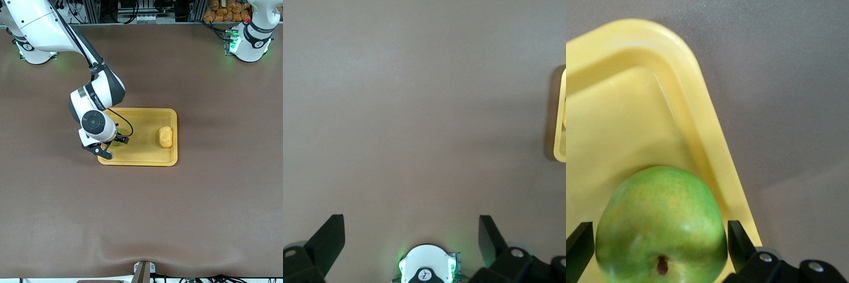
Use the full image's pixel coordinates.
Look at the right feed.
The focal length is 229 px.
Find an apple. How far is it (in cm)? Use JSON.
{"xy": [663, 230], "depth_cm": 11.9}
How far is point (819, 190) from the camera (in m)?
0.200
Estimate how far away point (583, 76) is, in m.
0.128
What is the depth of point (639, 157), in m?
0.167
